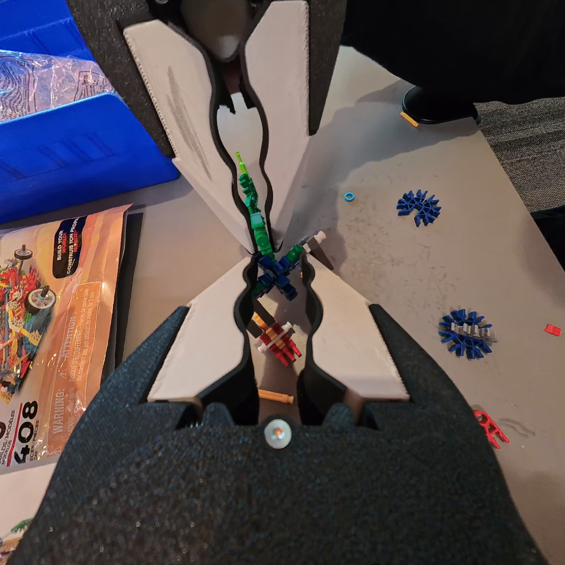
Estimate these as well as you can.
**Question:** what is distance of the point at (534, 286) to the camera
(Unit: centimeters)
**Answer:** Estimated at 19.7 centimeters.

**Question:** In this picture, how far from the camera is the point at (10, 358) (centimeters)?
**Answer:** That's 22.4 centimeters.

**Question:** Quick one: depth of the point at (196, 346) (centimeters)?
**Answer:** Looks like 7.6 centimeters.

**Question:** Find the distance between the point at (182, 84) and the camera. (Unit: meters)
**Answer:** About 0.091 meters from the camera.

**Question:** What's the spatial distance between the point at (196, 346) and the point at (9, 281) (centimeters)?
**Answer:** Looks like 31.3 centimeters.

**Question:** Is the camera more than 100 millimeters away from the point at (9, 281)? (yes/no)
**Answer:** yes

